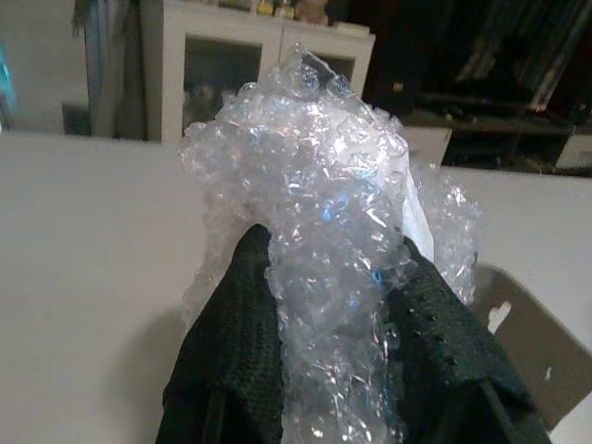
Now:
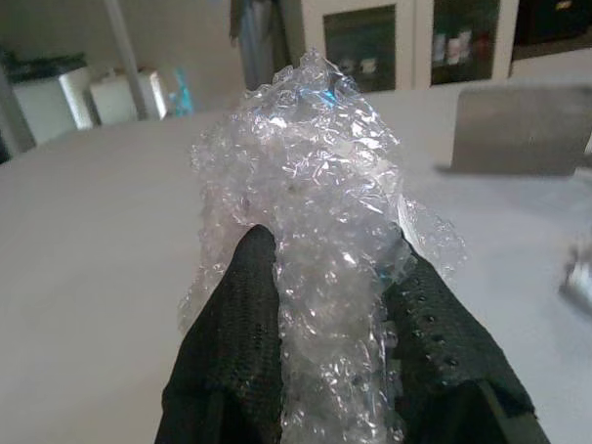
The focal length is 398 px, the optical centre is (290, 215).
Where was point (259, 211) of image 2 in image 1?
moved
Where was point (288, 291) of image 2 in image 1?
moved
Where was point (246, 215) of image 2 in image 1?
moved
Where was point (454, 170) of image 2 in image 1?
hidden
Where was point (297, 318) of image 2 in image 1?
moved
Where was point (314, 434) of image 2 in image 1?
moved
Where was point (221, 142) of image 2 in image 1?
moved
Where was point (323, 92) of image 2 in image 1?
moved
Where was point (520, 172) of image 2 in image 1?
hidden
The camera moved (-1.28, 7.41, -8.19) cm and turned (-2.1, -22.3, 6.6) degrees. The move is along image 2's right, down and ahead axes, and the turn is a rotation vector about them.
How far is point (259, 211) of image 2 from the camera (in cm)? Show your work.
Match in image 1: it moved, so can't triangulate
Depth by eye ~ 9.8 cm
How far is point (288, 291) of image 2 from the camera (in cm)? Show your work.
Match in image 1: it moved, so can't triangulate
Depth by eye ~ 7.6 cm
